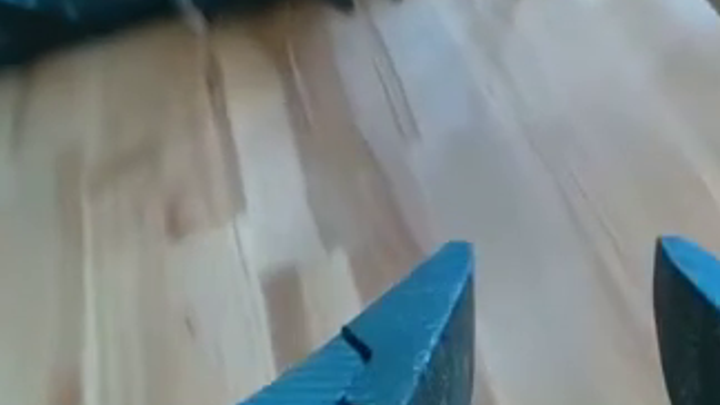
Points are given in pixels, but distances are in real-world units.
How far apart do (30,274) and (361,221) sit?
0.176m

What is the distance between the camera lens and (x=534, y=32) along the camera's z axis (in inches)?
16.68

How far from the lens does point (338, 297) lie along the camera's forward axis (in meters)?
0.358

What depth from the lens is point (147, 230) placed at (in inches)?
16.26

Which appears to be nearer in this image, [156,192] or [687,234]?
[687,234]

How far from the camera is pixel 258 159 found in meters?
0.422

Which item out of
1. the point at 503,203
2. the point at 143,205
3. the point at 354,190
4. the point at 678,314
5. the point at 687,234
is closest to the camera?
the point at 678,314

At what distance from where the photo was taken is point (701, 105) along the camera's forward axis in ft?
1.191

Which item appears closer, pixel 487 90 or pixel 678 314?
pixel 678 314

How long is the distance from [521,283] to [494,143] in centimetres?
8.6

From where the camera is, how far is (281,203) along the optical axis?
0.399 meters

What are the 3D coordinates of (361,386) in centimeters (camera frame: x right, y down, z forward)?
(0.0, 1.6, 6.5)

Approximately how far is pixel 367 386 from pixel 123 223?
1.238 feet

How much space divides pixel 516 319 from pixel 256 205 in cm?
15.5

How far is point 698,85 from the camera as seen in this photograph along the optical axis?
14.56 inches

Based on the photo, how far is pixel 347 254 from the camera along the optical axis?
0.371m

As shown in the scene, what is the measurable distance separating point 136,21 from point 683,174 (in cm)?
37.2

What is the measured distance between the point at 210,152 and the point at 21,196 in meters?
0.110

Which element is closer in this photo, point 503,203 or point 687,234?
point 687,234

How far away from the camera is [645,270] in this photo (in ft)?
1.055

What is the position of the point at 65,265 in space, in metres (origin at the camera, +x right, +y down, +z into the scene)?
(-0.150, 0.032, 0.414)

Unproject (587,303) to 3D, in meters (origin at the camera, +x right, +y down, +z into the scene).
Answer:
(0.104, 0.047, 0.321)

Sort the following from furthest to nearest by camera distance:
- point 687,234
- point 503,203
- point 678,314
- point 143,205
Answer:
point 143,205
point 503,203
point 687,234
point 678,314
